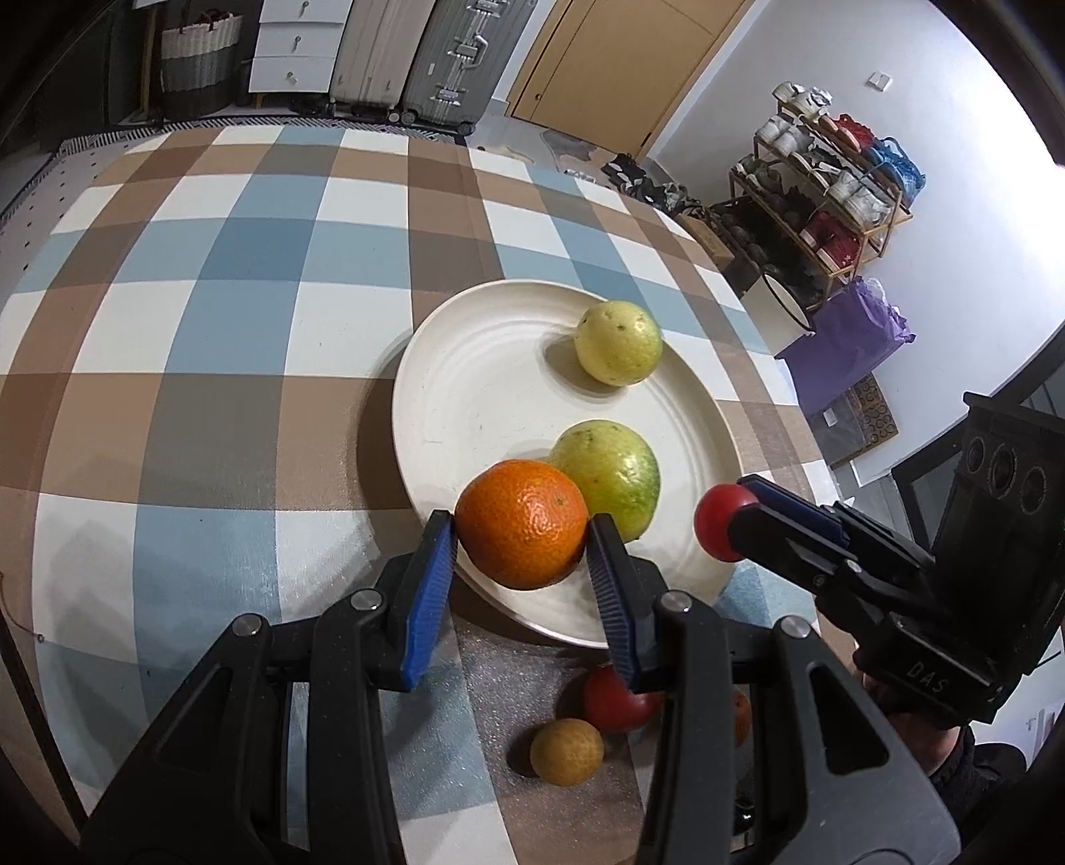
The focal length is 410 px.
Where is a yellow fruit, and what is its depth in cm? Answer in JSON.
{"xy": [619, 337], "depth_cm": 20.5}
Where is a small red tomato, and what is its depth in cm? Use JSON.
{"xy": [612, 707], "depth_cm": 12.4}
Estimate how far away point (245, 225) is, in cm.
19.8
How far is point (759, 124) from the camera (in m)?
1.413
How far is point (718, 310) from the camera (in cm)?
38.9
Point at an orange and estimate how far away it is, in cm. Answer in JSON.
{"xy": [519, 515], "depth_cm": 10.5}
